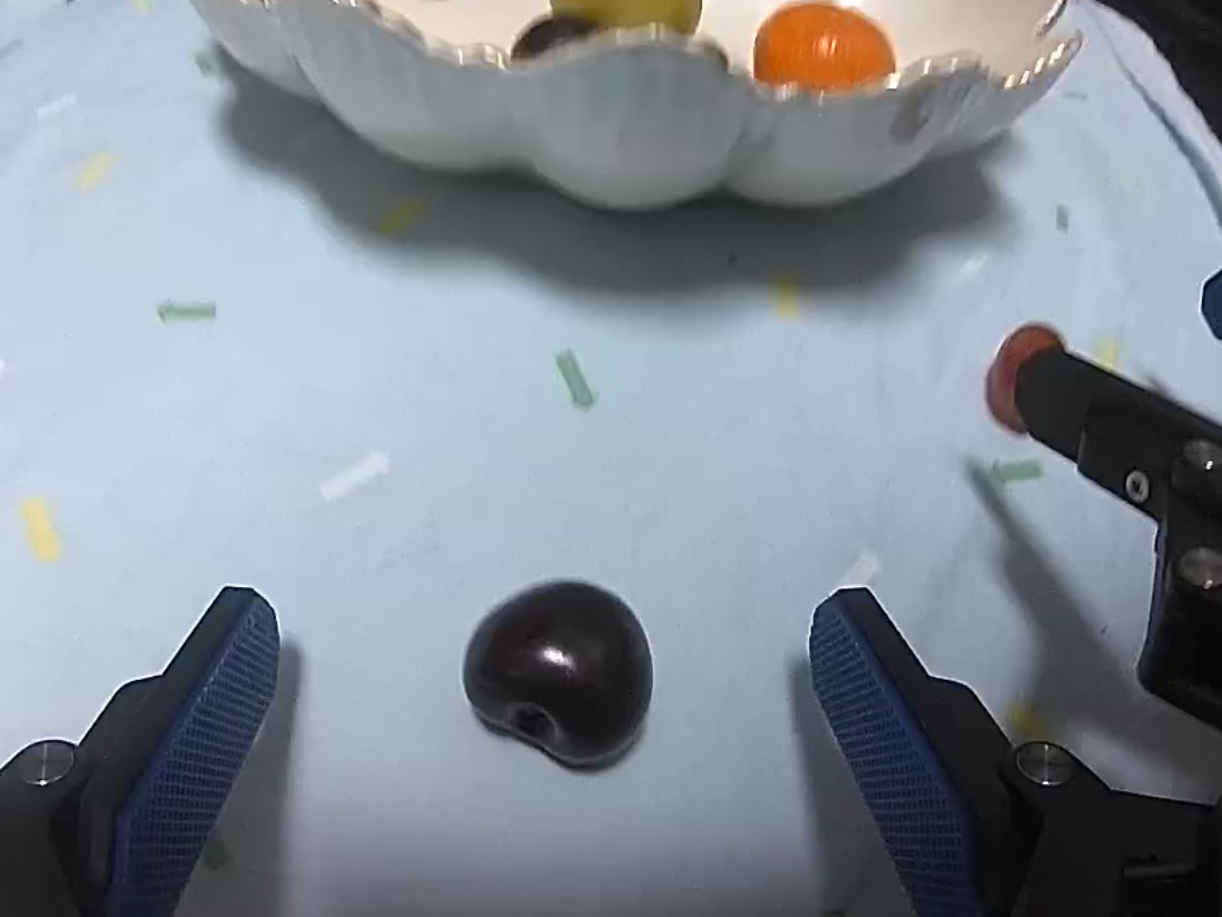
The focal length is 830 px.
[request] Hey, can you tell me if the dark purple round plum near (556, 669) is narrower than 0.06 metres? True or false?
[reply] true
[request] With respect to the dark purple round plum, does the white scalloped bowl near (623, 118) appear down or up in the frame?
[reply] up
